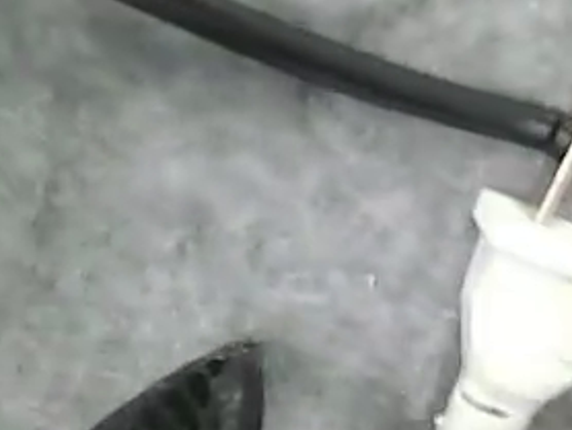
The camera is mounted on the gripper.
* **3D distance between the surface at x=245, y=200 and the white two-prong plug at x=542, y=297:** 3.7 cm
* **direct distance the surface at x=552, y=190–the surface at x=503, y=229:** 0.8 cm
* **camera-to-white two-prong plug at x=542, y=297 distance:** 10.7 cm
* **estimated depth of the surface at x=231, y=122:** 11.0 cm
* **spatial distance the surface at x=254, y=182 to the surface at x=509, y=258:** 3.2 cm
* **distance from camera to the surface at x=552, y=190:** 10.9 cm
* **Distance (the surface at x=231, y=122, the surface at x=124, y=46):** 1.5 cm
